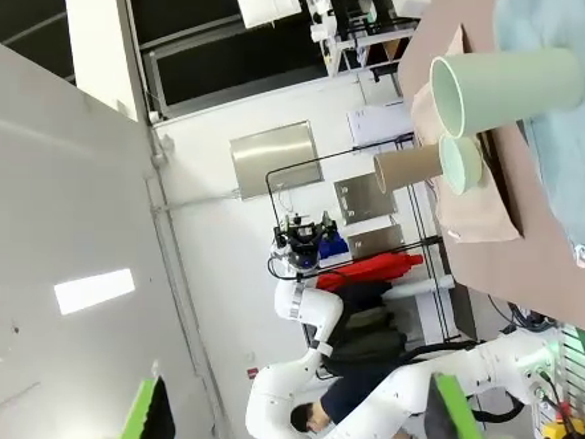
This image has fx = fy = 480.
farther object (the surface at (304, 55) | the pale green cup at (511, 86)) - the surface at (304, 55)
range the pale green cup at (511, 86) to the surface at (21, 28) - 4.89m
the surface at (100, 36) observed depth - 4.00m
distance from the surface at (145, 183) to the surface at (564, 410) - 4.02m
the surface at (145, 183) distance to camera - 4.31m
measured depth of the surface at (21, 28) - 3.97m
